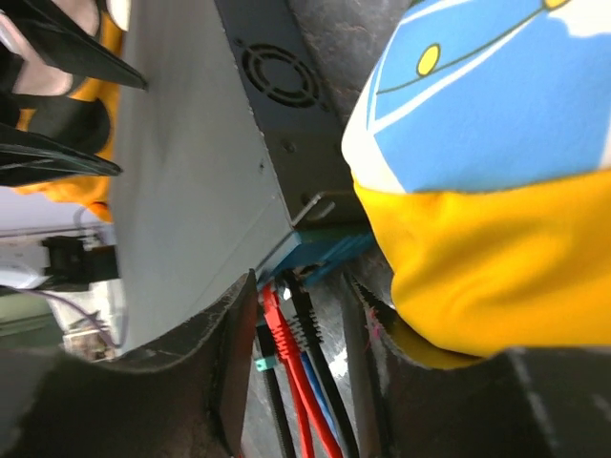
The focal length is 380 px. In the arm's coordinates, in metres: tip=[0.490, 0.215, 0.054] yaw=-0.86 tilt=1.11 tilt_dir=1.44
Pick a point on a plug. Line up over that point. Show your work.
Plug: pixel (275, 320)
Going straight down, the gripper lands at: (369, 267)
Error right in the picture ~ -0.018 m
Error up in the picture ~ -0.022 m
Picture right, in the arm's axes = (cos(yaw), sin(yaw)) = (cos(-0.86), sin(-0.86)) = (0.652, -0.758)
Picture up, in the arm's axes = (-sin(yaw), cos(yaw)) = (0.758, 0.652)
Move = error right * picture right + error up * picture up = -0.018 * (0.652, -0.758) + (-0.022) * (0.758, 0.652) = (-0.028, -0.001) m
Goal = tip + move = (0.490, 0.215) + (-0.028, -0.001) = (0.462, 0.214) m
Distance to move = sqrt((-0.028)**2 + (-0.001)**2) = 0.028 m
Lined up already (within 0.02 m)? 0.028 >= 0.02, so no
